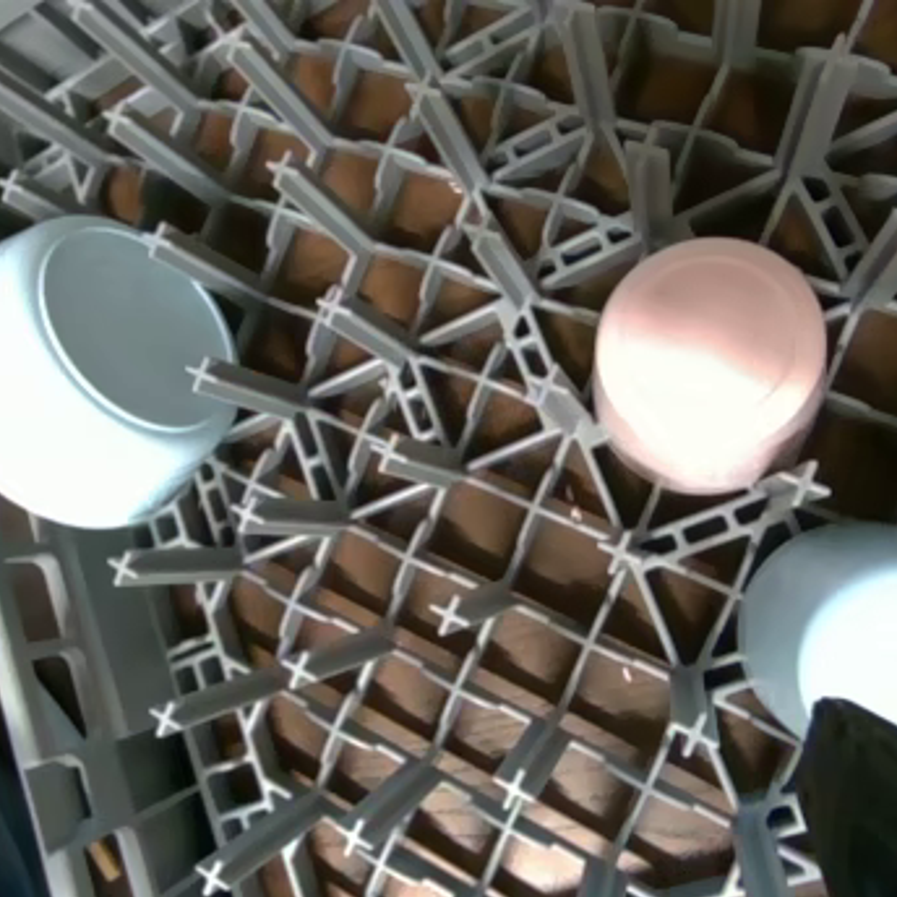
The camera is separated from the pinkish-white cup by 22 centimetres.
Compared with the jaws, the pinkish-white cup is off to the right.
